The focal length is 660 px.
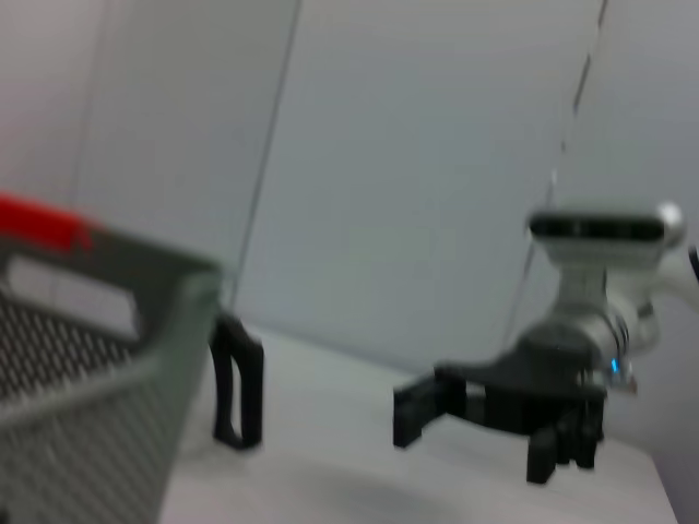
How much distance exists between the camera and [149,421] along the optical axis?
31.6cm

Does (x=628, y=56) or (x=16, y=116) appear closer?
(x=16, y=116)

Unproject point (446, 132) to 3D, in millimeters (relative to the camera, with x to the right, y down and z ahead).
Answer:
(136, -177, 876)

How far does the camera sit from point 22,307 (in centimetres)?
43.1

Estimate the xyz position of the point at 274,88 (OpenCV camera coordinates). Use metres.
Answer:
(-0.092, -0.243, 0.909)

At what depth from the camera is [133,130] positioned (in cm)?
65.3

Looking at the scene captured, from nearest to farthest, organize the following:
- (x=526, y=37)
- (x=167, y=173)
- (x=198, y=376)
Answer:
(x=198, y=376), (x=167, y=173), (x=526, y=37)

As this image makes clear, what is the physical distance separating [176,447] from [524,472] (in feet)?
1.415

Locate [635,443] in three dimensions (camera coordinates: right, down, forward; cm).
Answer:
(36.3, 22.0, 83.4)

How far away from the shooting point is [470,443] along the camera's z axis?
711 mm

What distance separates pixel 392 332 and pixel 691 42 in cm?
51.3

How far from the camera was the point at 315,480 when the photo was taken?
554mm

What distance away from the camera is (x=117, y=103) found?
61.9 centimetres

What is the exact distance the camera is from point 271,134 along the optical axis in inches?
36.90

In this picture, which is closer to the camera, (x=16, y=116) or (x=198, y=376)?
(x=198, y=376)

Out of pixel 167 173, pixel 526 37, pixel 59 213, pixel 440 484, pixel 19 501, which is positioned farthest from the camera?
pixel 526 37

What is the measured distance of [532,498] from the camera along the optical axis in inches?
24.33

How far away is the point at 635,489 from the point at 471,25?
58.0 centimetres

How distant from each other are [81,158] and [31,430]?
410mm

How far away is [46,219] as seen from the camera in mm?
421

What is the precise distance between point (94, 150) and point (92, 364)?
0.856ft

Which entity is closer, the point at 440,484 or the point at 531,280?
the point at 440,484

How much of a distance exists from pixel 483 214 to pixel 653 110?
0.766 feet
